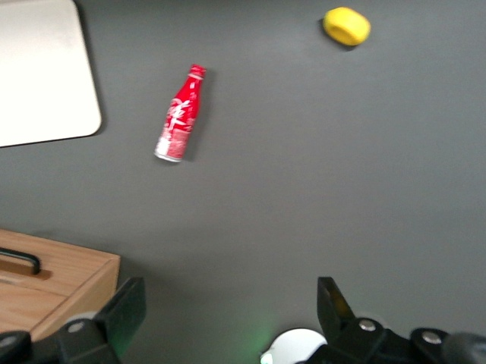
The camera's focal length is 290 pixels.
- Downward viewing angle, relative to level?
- 78°
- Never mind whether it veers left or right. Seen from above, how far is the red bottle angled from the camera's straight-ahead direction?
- 20°
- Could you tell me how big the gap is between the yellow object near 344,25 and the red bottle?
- 23.6 cm
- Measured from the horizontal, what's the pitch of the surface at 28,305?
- 83°
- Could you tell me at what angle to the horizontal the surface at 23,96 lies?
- 0°
